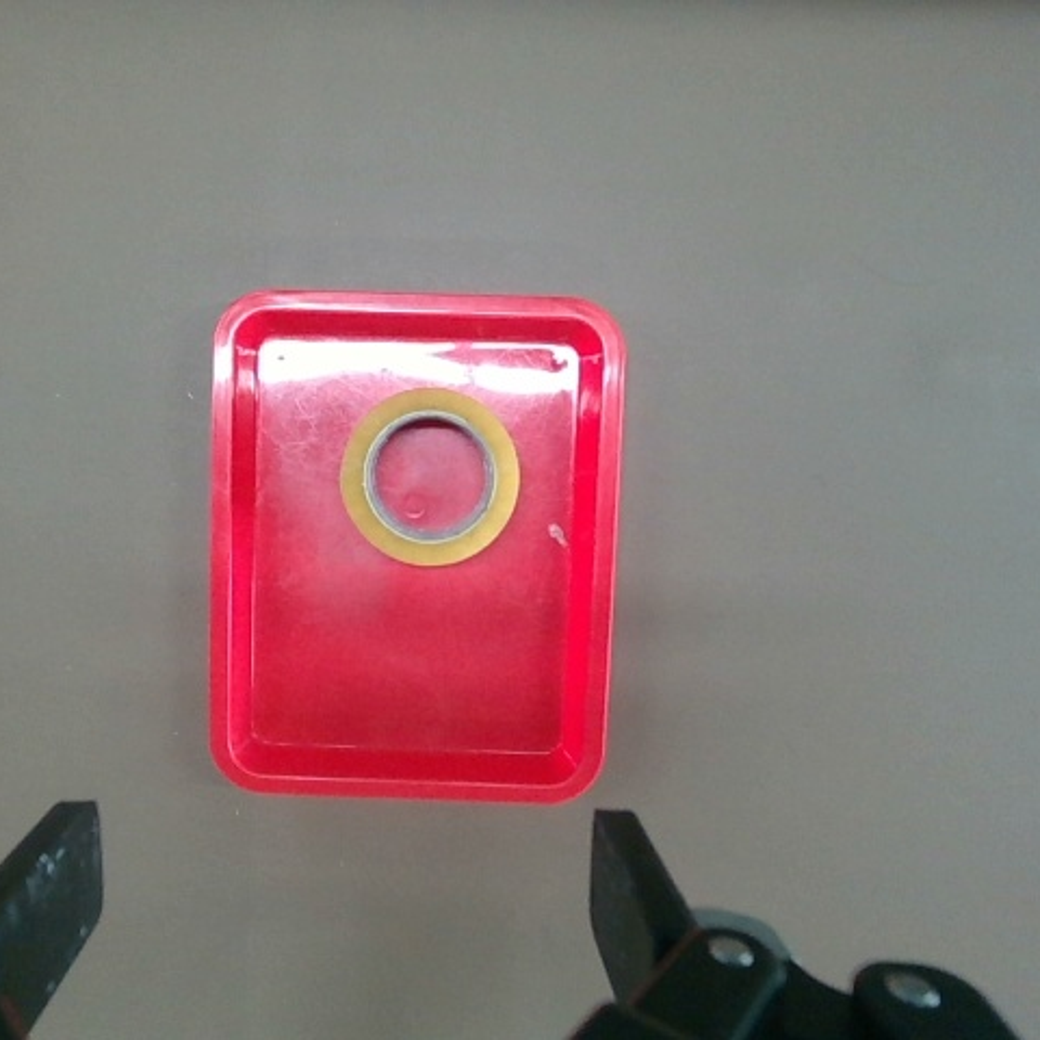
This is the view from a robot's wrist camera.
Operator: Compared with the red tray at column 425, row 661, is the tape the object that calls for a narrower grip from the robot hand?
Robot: yes
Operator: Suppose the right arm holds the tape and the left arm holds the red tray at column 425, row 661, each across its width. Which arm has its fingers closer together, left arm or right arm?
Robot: right arm
